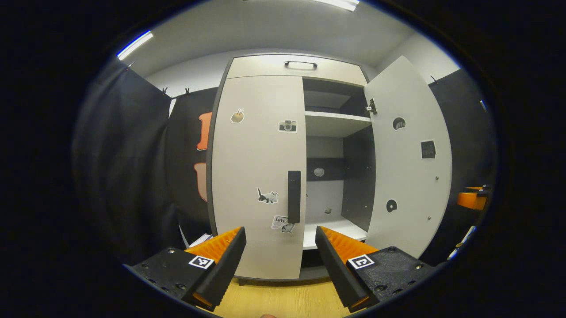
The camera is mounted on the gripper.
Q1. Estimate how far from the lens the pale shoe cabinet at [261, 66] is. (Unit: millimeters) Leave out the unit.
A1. 390

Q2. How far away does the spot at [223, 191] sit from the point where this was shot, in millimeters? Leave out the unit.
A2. 355

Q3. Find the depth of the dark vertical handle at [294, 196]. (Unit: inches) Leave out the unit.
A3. 12.8

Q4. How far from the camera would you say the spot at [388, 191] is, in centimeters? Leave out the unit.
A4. 32.0

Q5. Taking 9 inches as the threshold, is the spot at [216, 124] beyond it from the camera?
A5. yes

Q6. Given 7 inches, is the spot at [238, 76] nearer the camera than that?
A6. no

